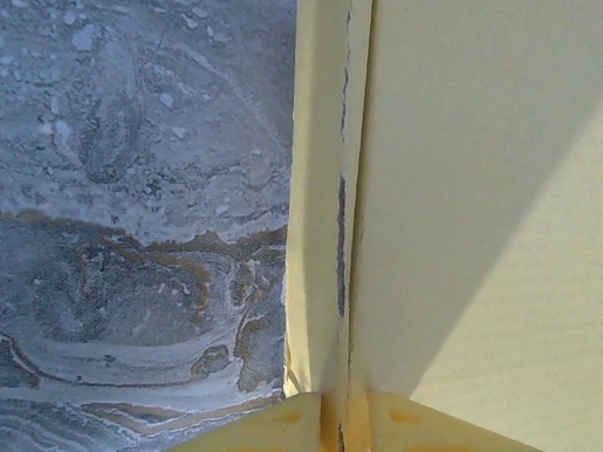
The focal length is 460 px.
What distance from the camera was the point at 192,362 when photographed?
0.109 m

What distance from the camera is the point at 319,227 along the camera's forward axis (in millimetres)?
102

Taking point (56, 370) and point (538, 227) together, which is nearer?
point (56, 370)

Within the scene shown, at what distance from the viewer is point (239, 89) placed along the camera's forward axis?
0.348 ft

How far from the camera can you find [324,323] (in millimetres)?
98

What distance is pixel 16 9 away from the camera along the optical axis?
9.0 centimetres

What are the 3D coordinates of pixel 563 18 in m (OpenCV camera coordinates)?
(0.071, -0.057, 0.122)

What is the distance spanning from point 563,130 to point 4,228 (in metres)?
0.135

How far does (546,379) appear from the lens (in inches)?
4.94

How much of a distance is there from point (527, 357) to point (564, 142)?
60 mm

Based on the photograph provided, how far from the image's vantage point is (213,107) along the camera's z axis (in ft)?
0.342

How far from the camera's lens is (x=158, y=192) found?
0.335ft

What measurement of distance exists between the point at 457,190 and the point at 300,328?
5.2 centimetres

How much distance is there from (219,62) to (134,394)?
0.251 ft

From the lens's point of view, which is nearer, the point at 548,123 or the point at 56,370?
the point at 56,370

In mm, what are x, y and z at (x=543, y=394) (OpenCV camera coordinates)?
(70, 49, 126)

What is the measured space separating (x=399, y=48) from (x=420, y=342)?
0.226 feet

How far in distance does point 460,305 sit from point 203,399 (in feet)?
0.223

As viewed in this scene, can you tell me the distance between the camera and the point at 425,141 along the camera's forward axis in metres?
0.107

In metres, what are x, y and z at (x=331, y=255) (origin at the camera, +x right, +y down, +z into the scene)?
(0.007, 0.007, 0.100)
